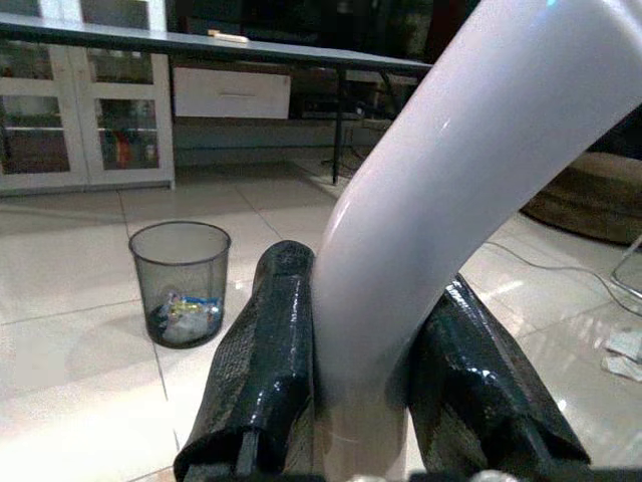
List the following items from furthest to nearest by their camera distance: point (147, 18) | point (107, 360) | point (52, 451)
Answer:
point (147, 18) > point (107, 360) > point (52, 451)

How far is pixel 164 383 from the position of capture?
0.85 metres

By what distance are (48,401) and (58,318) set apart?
0.828 ft

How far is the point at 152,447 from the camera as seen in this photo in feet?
2.40

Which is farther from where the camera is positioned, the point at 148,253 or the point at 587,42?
the point at 148,253

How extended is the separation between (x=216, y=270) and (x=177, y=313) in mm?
133

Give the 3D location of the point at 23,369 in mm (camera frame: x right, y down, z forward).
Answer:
(-623, 274, 845)

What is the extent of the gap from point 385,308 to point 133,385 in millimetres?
924

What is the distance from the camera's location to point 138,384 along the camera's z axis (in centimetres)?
84.5

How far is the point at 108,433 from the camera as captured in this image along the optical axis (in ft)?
2.44

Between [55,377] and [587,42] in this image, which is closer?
[587,42]

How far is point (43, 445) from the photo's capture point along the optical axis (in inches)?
28.12

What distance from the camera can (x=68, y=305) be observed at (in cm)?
102.5

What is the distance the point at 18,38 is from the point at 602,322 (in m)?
1.70

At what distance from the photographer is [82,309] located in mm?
1020

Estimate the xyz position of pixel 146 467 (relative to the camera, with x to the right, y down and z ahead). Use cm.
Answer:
(-30.4, 39.9, 70.2)

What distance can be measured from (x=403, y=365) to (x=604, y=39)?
0.07 m

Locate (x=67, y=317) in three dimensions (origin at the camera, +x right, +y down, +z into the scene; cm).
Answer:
(-62.0, 19.5, 98.5)

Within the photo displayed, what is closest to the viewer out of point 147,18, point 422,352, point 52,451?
point 422,352

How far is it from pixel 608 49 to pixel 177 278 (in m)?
0.88

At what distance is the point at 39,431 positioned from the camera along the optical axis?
73.5 centimetres

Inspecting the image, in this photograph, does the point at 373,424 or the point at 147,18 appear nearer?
the point at 373,424

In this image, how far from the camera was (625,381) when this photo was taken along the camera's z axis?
1.02 m
